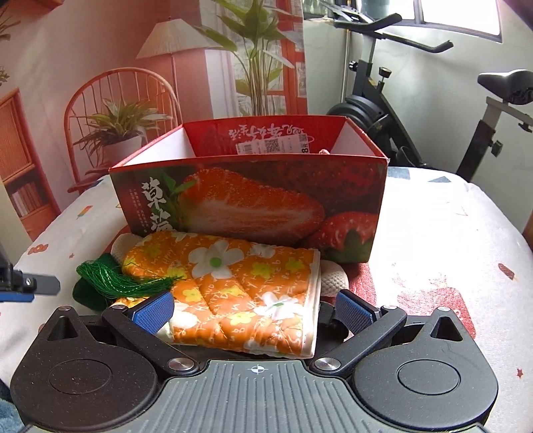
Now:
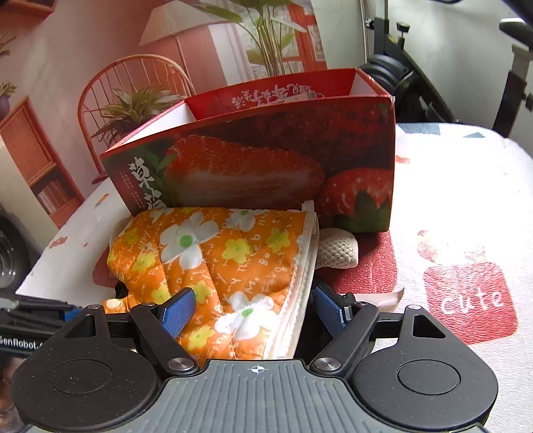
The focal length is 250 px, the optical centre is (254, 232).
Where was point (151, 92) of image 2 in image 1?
[139, 107]
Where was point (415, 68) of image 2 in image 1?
[390, 111]
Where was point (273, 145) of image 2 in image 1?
[288, 187]
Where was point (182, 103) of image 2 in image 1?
[180, 127]
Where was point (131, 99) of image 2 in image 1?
[119, 111]
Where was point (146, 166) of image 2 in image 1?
[161, 188]
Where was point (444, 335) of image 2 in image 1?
on the gripper
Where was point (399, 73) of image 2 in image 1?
[374, 115]
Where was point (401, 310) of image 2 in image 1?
hidden
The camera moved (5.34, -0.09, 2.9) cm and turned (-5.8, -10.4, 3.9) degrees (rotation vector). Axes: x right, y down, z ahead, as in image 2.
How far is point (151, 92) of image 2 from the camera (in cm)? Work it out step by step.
Same point in image 1: (139, 107)
Lens distortion: too large to triangulate
Estimated depth ≈ 66.5 cm
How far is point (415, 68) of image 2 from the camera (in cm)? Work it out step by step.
Same point in image 1: (390, 111)
Lens distortion: too large to triangulate
Estimated depth ≈ 60.5 cm
